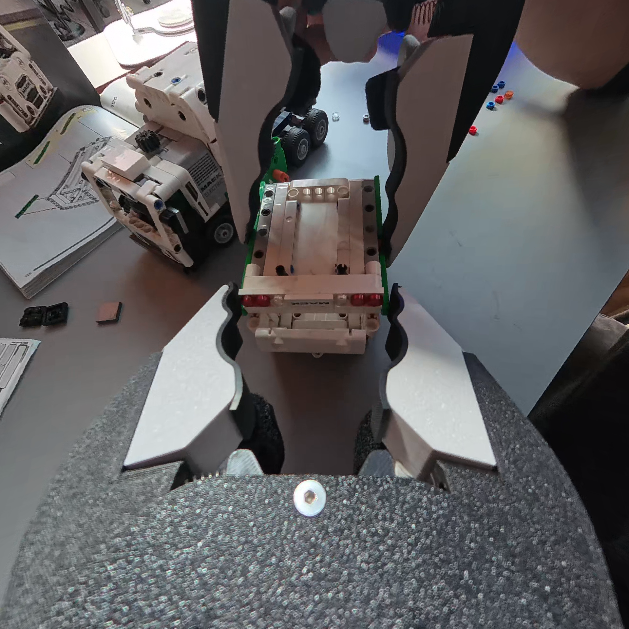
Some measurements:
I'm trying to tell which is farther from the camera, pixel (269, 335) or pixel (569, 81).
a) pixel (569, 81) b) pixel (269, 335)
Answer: a
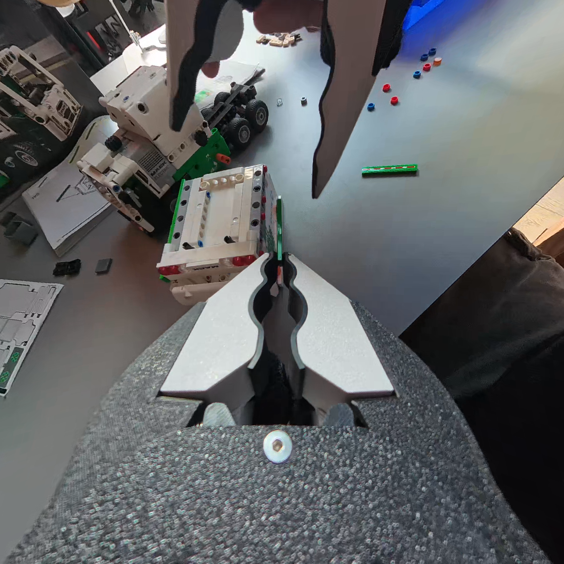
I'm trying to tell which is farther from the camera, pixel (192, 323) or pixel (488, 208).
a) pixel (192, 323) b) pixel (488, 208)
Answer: b
